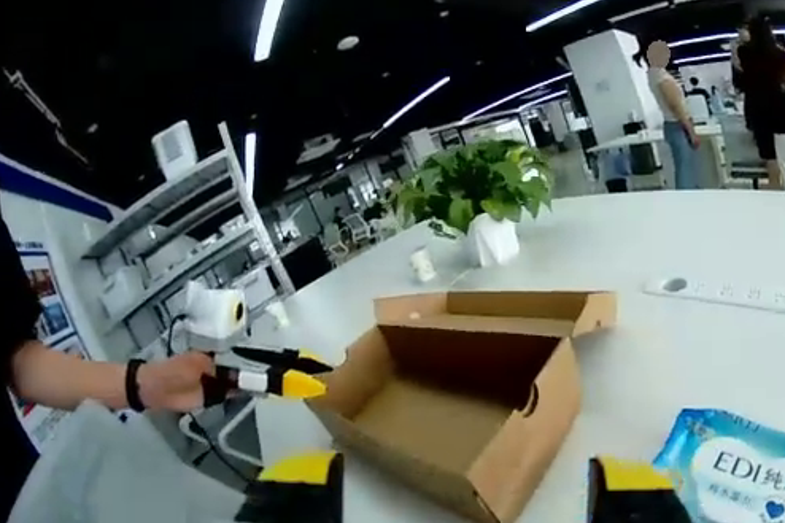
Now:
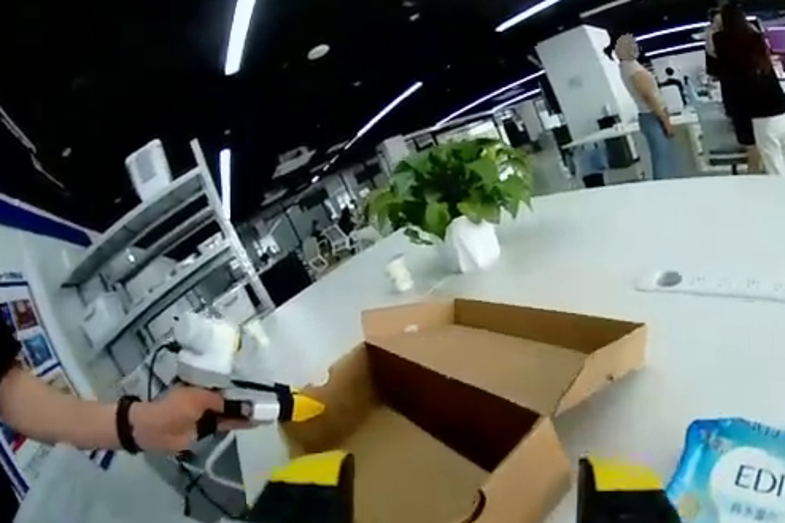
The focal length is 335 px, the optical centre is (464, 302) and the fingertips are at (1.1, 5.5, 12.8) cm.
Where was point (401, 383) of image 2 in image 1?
[420, 362]
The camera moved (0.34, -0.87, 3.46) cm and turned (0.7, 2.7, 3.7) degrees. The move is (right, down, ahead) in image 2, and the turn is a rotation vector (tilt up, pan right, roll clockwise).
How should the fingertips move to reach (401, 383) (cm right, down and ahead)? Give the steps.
In image 1: (420, 362)
Lens distortion: too large to triangulate
Estimated depth ≈ 37.5 cm
Right of the camera ≈ -7.3 cm
Down from the camera ≈ 9.4 cm
From the fingertips = (right, down, depth) − fingertips = (-7.3, 9.4, 37.5) − (1.1, 5.5, 12.8) = (-8.4, 3.9, 24.7) cm
Between the fingers? no
